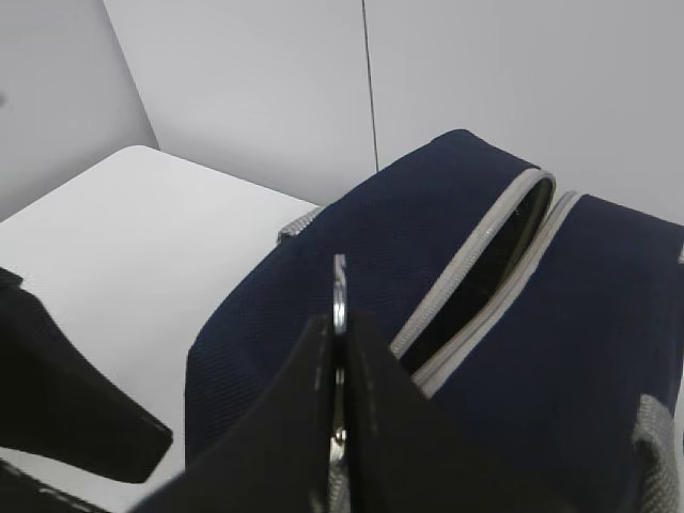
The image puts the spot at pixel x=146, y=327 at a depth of 0.496 m.
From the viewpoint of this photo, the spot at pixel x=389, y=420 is 0.076 m away.
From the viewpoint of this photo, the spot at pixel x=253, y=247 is 0.563 m away.
